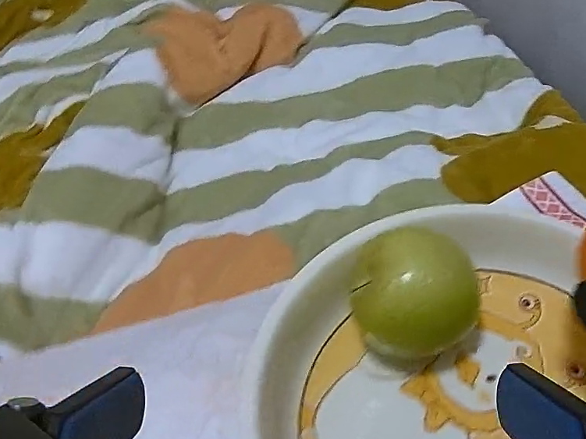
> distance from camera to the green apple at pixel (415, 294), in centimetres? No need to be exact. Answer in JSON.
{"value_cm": 22}
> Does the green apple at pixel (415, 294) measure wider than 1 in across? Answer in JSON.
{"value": true}
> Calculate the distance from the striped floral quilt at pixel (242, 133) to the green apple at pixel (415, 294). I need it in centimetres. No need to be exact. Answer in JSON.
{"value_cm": 50}
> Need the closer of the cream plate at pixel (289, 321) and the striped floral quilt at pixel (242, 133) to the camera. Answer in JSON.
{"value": "cream plate"}
